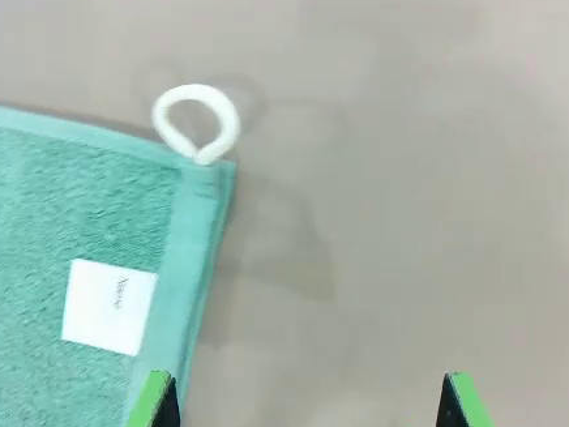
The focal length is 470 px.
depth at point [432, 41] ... 18.7 cm
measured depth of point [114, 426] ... 17.7 cm
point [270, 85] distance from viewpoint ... 18.1 cm
